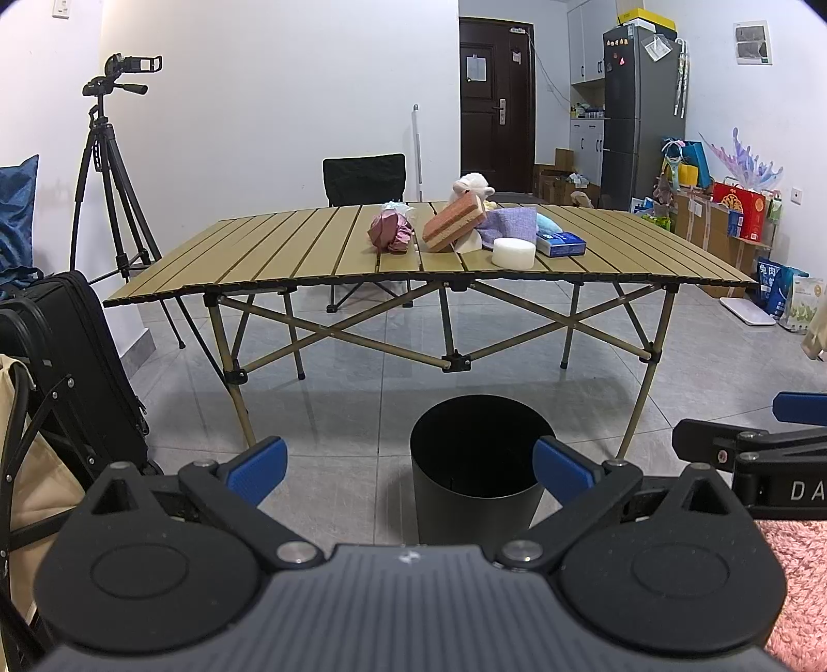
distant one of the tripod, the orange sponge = The tripod
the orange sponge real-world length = 0.104 m
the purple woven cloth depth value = 0.564 m
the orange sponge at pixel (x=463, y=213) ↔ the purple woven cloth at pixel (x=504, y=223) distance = 0.077 m
